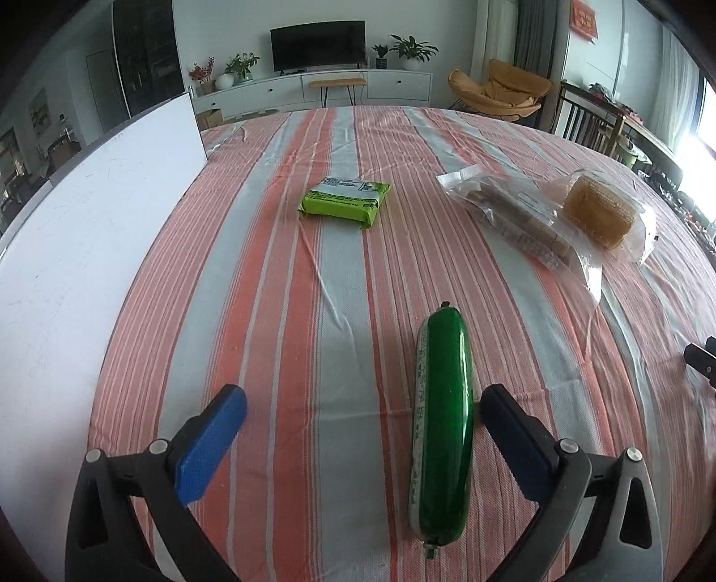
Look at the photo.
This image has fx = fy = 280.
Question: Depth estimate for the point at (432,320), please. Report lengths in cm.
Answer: Roughly 11.3cm from the viewpoint.

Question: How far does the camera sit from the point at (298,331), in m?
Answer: 0.135m or so.

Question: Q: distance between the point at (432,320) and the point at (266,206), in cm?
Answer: My estimate is 16.3cm.

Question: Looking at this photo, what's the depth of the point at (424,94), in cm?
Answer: Somewhere near 206.1cm.

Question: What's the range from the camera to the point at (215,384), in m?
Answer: I'd say 0.116m.

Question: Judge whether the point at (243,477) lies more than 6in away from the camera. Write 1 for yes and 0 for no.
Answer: 0

